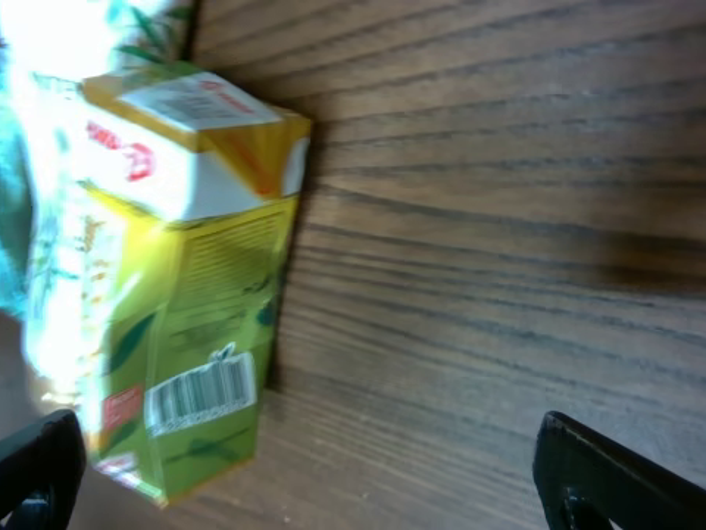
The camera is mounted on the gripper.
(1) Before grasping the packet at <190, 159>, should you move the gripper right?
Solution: nope
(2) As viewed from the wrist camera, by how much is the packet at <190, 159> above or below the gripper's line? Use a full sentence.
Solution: The up/down offset of the packet at <190, 159> from the tool axis, in the gripper frame, is 5 cm up.
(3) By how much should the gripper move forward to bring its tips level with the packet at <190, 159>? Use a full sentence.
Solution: Counting only the direction the gripper points, the packet at <190, 159> is ahead of the jaw tips by 3 cm.
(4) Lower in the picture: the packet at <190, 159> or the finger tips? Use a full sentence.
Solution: The finger tips are lower in the picture.
